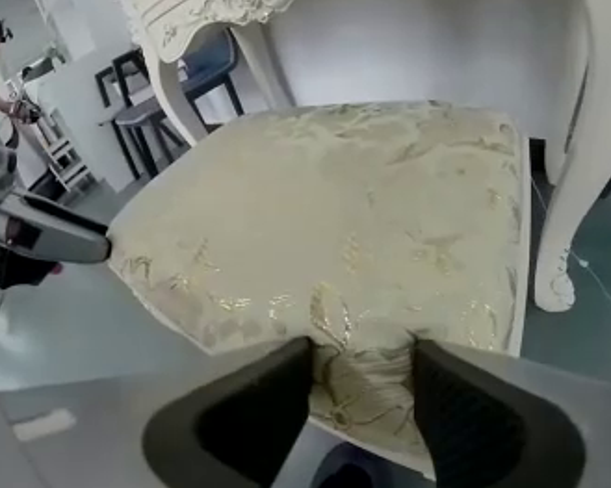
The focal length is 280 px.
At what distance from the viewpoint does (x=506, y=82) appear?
500 millimetres

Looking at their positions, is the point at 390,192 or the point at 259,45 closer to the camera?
the point at 390,192

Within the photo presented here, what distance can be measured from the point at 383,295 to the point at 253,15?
460mm

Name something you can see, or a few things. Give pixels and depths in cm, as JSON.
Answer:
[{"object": "stool", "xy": [342, 205], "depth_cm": 13.7}]

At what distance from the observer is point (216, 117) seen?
1.394 meters

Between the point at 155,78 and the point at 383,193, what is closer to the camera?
the point at 383,193

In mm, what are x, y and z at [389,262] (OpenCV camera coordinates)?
(36, 9, 117)

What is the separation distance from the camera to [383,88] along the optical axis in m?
0.734

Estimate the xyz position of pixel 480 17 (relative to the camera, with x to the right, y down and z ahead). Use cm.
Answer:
(37.3, -50.9, 42.5)

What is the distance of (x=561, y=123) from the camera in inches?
16.51

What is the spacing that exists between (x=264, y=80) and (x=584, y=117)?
3.115ft

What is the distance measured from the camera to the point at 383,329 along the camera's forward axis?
107 mm

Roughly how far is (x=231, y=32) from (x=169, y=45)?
385mm

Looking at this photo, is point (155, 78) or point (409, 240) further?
point (155, 78)

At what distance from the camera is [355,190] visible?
13.9 cm

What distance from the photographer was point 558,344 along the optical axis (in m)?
0.377

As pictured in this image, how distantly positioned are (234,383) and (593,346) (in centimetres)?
61.7

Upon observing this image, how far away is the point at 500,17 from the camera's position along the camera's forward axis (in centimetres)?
39.6
